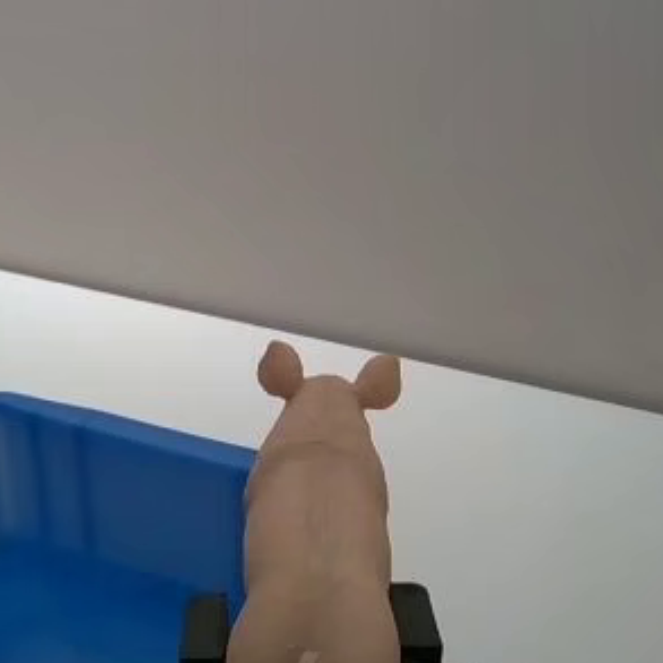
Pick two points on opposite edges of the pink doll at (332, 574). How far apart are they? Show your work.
Physical size ≈ 2.5 cm
Opposite edges: (246, 565), (390, 580)
Size in the image = √((390 − 246)² + (580 − 565)²) = 145 px
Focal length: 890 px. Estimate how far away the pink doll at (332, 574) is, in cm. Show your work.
Depth = focal length × physical size / size in the image = 890 × 2.5 / 145 = 15.3 cm
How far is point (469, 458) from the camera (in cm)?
47.1
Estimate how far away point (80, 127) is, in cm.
59.6
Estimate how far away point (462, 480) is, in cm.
45.7
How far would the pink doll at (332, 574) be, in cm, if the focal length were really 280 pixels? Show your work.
Depth = focal length × physical size / size in the image = 280 × 2.5 / 145 = 4.8 cm
